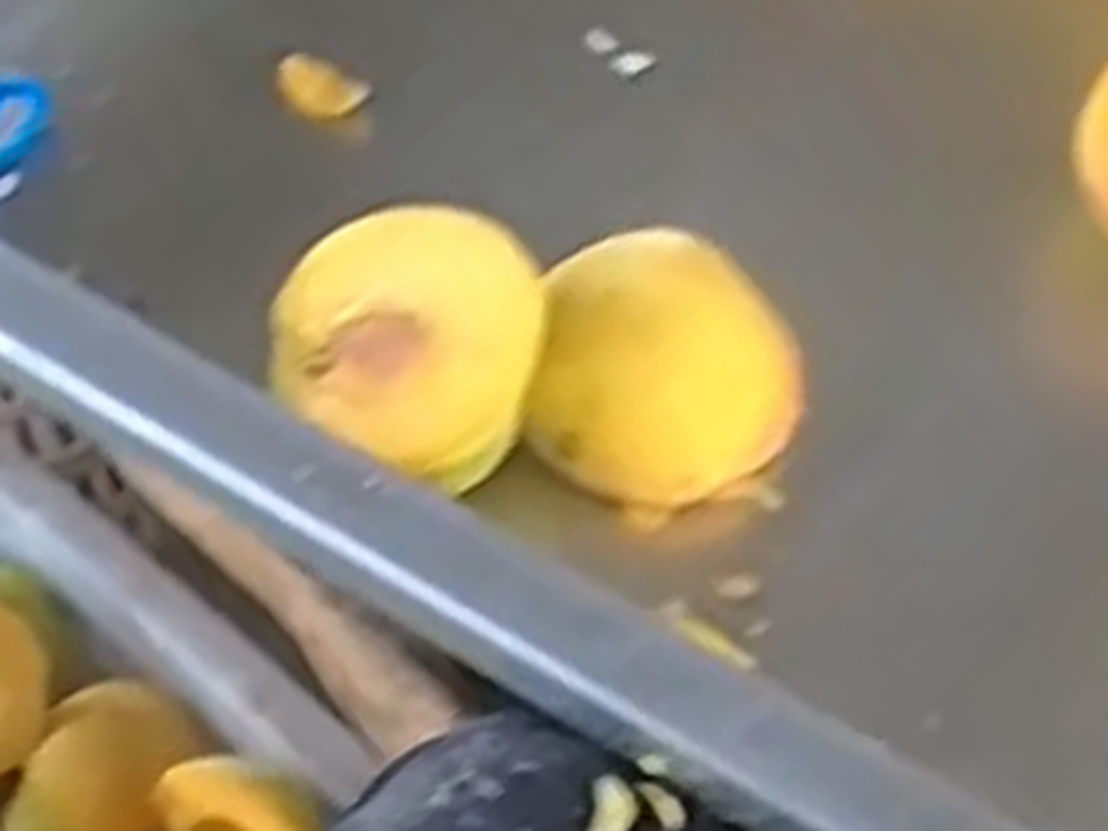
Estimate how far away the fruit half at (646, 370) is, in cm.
46.3
